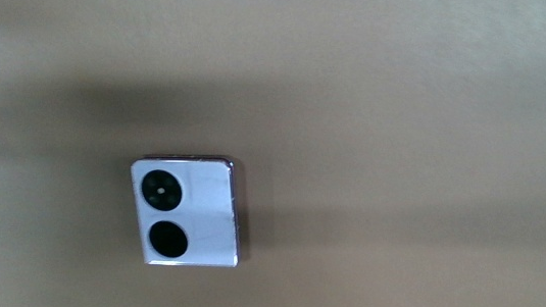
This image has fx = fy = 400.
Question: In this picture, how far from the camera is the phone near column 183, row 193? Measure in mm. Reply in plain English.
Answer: From where the picture was taken, the phone near column 183, row 193 is about 283 mm away.

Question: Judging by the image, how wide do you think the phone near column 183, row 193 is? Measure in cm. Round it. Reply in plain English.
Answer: Measured across, the phone near column 183, row 193 comes to 7 cm.

